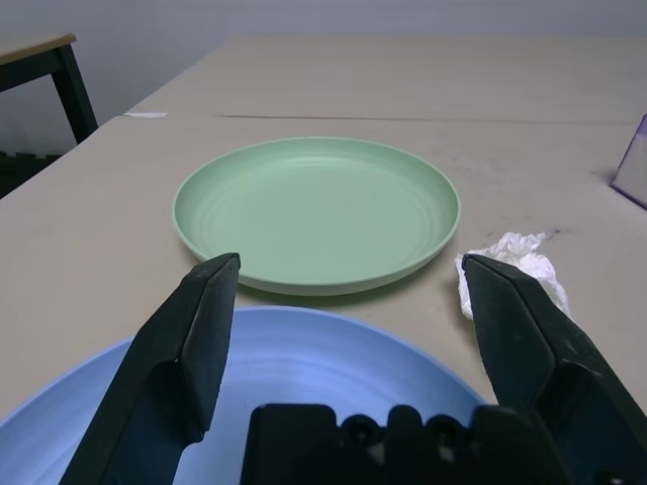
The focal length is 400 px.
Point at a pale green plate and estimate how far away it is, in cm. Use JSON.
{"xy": [325, 216], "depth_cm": 30.2}
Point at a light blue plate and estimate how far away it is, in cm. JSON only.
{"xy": [290, 354], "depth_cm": 19.0}
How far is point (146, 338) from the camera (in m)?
0.082
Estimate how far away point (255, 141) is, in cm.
45.7
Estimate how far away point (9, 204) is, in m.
0.349
